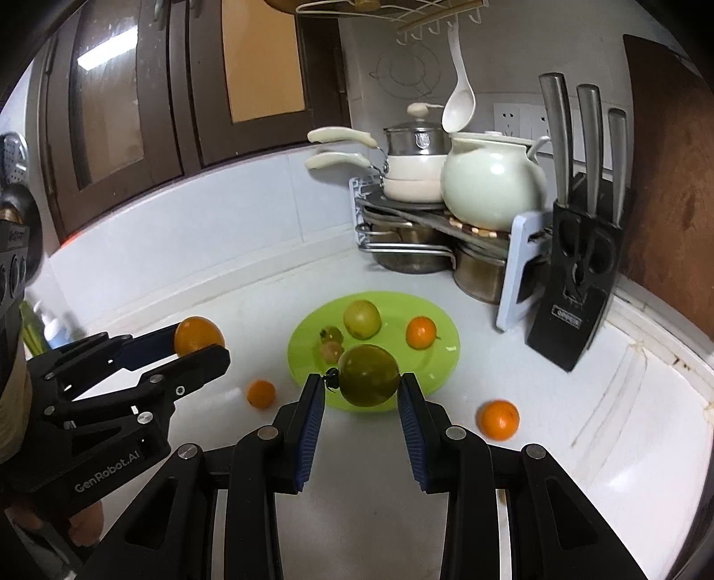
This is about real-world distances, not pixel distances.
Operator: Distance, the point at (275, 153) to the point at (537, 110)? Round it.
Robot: 51 centimetres
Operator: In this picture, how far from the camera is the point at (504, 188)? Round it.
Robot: It's about 27 centimetres away.
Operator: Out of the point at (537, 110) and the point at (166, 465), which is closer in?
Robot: The point at (166, 465), I think.
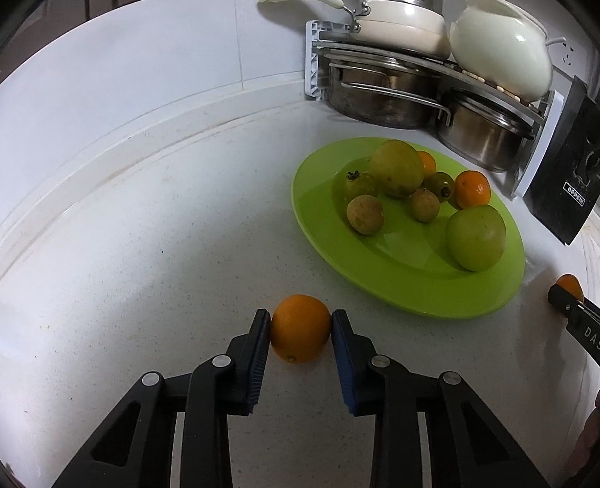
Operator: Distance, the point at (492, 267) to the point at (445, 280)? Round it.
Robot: 5 centimetres
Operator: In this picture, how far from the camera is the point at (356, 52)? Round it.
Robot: It's about 26 centimetres away.
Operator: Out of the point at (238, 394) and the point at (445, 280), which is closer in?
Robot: The point at (238, 394), I think.
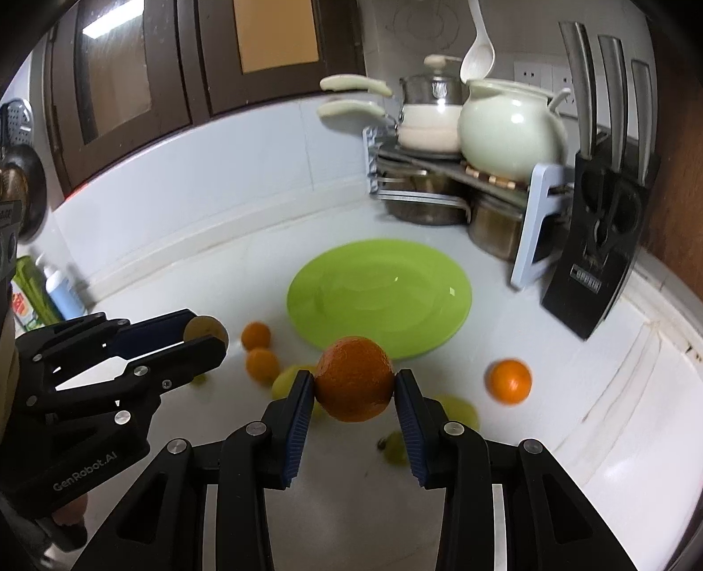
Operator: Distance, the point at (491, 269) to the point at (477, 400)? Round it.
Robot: 22 centimetres
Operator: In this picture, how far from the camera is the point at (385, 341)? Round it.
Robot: It's about 27 centimetres away.
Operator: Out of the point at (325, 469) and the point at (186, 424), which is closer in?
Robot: The point at (325, 469), I think.
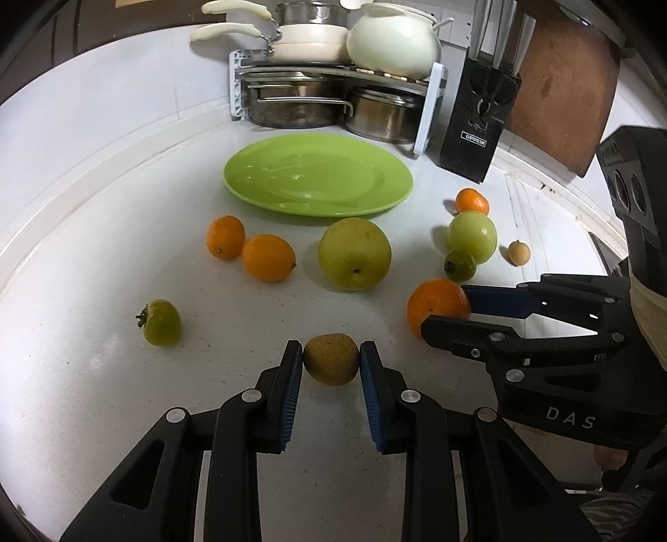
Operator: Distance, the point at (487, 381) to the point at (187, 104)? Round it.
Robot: 60 centimetres
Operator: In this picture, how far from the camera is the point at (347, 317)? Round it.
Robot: It's about 17 centimetres away.
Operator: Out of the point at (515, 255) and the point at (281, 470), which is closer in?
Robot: The point at (281, 470), I think.
